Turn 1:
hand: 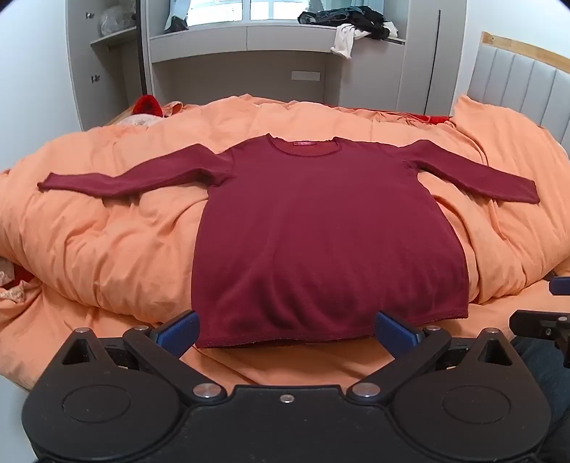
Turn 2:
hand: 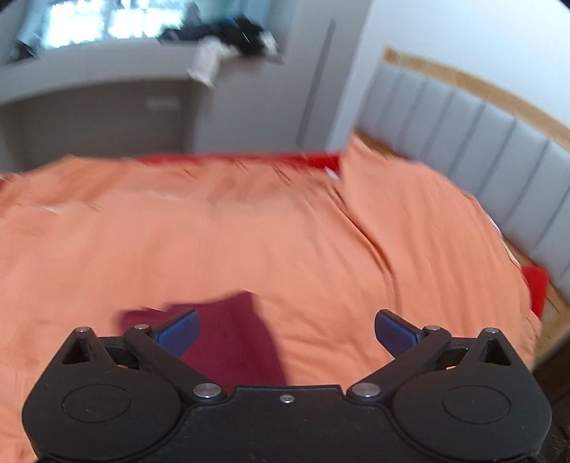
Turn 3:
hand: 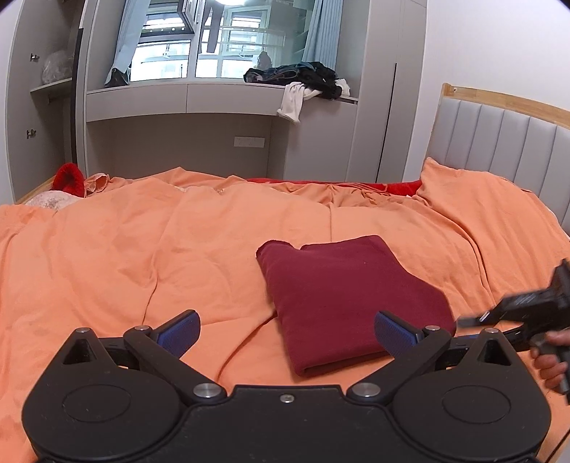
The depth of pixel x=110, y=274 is 39.1 cm.
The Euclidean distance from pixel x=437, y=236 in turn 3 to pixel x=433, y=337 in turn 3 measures 53.1 cm.
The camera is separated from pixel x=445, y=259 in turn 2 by 56.0 cm.
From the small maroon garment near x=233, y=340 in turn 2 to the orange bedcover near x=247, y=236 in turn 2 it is 25.0 cm.
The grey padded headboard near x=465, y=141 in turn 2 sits 92.3 cm from the camera.
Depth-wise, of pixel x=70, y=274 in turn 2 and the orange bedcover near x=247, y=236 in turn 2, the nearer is pixel x=70, y=274 in turn 2.
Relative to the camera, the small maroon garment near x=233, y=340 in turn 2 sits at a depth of 36.5 cm.
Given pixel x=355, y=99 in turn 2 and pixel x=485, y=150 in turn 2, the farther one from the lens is pixel x=355, y=99 in turn 2.
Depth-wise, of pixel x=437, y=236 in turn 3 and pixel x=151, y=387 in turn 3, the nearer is pixel x=151, y=387 in turn 3.
